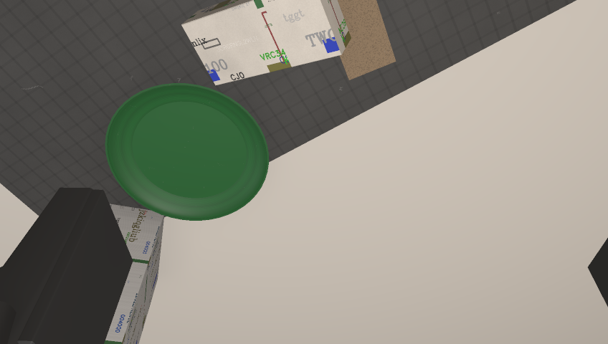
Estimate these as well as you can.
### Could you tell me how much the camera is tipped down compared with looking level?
57 degrees.

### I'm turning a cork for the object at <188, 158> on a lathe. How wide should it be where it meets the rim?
5.3 in.

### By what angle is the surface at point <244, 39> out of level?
24 degrees.

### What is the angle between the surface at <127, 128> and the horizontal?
18 degrees.

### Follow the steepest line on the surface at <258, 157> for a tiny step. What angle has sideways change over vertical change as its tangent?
67 degrees.

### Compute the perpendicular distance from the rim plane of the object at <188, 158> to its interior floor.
0.4 in.

